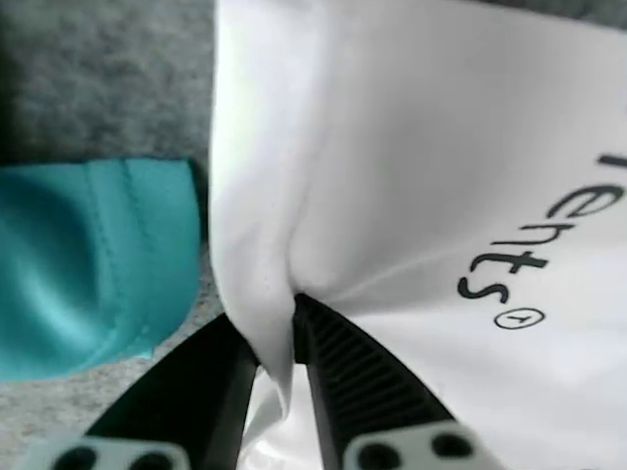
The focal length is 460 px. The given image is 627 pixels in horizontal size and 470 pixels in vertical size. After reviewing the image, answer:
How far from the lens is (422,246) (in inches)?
4.16

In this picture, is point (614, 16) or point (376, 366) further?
point (376, 366)

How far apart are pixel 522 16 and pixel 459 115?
0.058 feet

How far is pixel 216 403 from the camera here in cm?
8.7

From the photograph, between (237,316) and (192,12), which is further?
(237,316)

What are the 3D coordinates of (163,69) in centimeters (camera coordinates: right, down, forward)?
(-2.3, -2.6, 7.1)

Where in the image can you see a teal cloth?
(81, 266)

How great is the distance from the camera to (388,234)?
10.2 centimetres

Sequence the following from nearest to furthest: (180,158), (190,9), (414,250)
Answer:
(190,9) → (180,158) → (414,250)

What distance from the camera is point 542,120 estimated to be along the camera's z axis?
0.274 feet

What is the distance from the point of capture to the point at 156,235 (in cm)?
8.5

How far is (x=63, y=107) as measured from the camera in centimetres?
7.4

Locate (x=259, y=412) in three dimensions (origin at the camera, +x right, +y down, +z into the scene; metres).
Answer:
(-0.016, 0.053, 0.137)

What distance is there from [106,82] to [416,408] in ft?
0.25

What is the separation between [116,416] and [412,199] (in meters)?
0.07

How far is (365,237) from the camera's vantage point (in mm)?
102

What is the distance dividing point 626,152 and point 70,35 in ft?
0.32

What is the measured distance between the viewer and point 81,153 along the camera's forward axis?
0.266 feet
